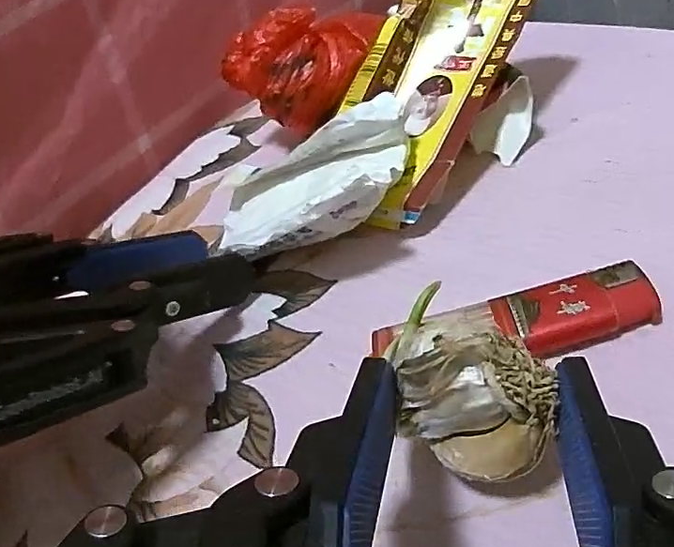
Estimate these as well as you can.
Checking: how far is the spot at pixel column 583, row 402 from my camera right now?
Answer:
Approximately 0.095 m.
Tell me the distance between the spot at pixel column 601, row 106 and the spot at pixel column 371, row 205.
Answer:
Approximately 0.119 m.
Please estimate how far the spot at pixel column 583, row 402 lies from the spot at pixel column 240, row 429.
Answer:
Approximately 0.107 m.
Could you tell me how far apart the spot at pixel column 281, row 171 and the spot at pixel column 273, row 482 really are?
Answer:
Approximately 0.157 m.
